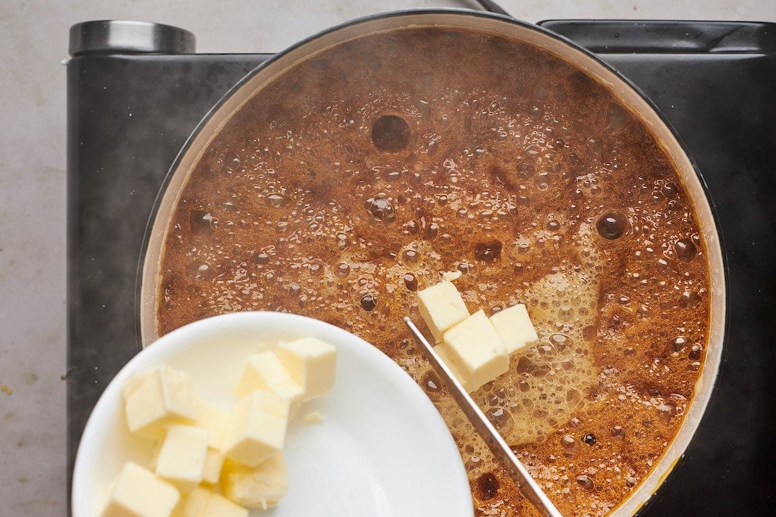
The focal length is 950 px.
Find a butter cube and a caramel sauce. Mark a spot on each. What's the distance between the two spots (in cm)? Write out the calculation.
Butter cube: at (136, 508), depth ~ 30.5 cm
Caramel sauce: at (483, 213), depth ~ 36.9 cm
Offset across the image ~ 15.2 cm
Depth offset = 36.9 - 30.5 = 6.4 cm
Distance = sqrt(offset across the image**2 + depth offset**2) = sqrt(15.2**2 + 6.4**2) = 16.5 cm
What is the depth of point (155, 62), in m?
0.387
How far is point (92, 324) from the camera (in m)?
0.390
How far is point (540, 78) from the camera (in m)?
0.368
